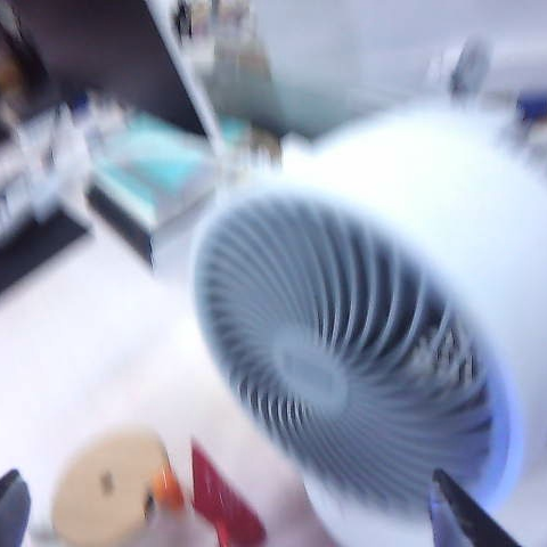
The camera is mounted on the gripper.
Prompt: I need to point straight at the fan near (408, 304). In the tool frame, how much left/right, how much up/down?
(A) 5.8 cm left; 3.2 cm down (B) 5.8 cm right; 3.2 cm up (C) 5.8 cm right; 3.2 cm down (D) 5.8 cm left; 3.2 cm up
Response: C

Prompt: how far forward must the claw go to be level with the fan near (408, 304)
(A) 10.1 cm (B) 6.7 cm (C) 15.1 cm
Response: A

